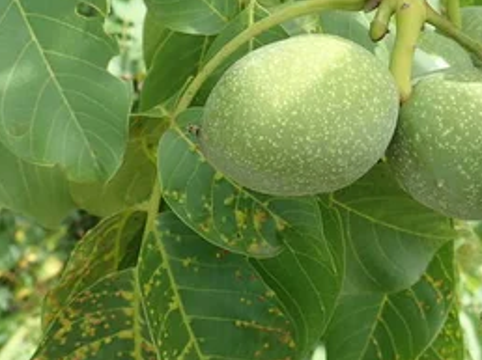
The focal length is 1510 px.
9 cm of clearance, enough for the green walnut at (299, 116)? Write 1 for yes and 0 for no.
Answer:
1
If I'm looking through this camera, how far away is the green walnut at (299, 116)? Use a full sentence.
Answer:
From where the picture was taken, the green walnut at (299, 116) is about 36.2 cm away.
